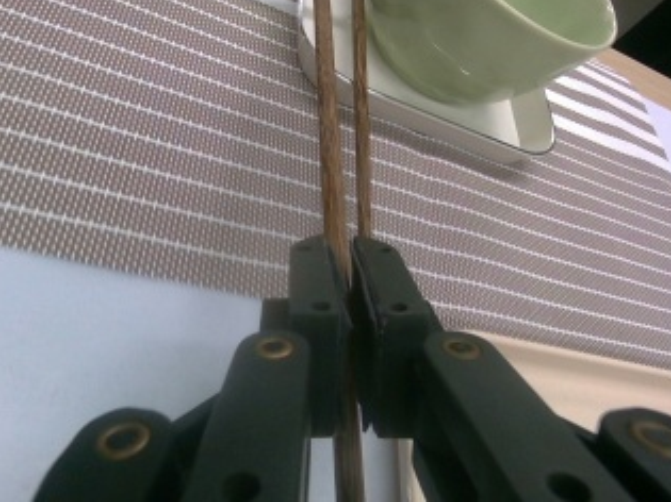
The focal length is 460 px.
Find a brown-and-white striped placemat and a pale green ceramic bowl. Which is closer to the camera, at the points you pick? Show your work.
Brown-and-white striped placemat: pixel (84, 126), depth ≈ 15.7 cm
Pale green ceramic bowl: pixel (476, 47), depth ≈ 19.0 cm
Comparison: 15.7 < 19.0
Closer: brown-and-white striped placemat
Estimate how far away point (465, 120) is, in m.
0.240
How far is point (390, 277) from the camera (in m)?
0.087
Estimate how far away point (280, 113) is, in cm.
19.6
